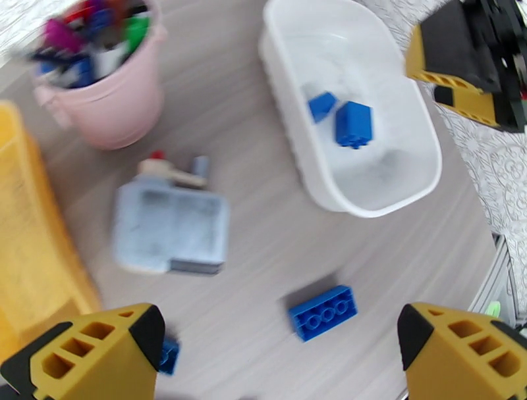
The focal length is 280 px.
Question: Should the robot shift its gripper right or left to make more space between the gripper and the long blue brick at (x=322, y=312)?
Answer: left

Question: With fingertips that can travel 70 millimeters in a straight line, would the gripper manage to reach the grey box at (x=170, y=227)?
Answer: no

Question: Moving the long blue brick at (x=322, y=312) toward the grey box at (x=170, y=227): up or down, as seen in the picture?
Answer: up

